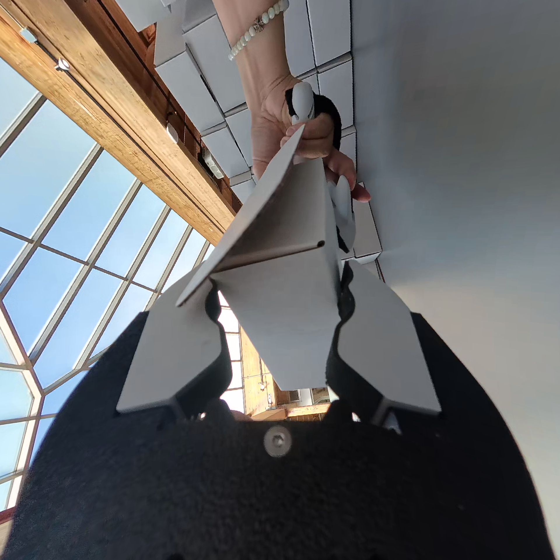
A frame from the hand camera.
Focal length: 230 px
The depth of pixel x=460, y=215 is 18 centimeters.
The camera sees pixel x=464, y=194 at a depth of 17 centimeters.
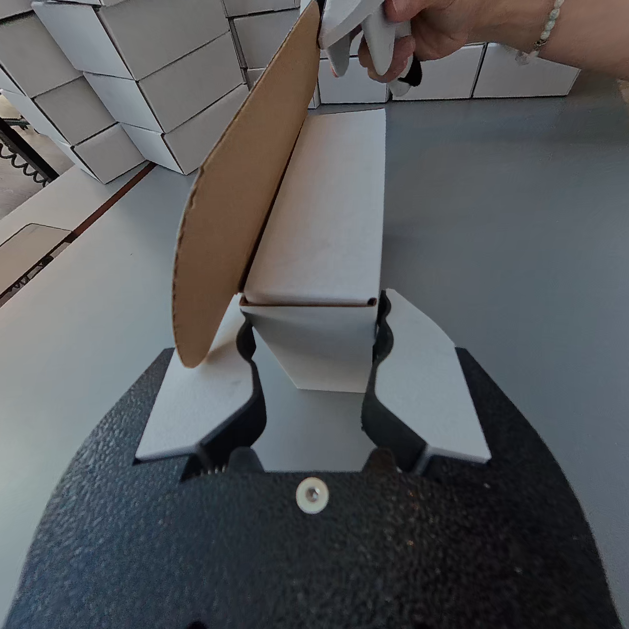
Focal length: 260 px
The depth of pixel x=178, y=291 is 6 centimeters.
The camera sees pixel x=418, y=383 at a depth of 8 centimeters.
